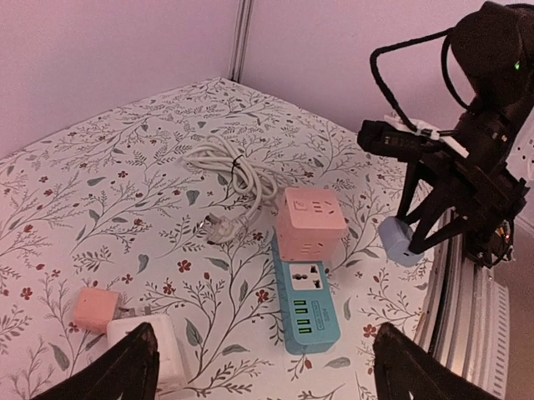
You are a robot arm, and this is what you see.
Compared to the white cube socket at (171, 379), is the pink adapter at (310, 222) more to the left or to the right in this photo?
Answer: right
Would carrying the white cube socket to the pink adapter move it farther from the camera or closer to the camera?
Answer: farther
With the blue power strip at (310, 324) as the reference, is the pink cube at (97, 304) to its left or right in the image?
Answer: left
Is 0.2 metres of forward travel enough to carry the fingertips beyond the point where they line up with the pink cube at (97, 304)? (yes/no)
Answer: yes
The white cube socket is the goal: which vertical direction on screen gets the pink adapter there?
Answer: down
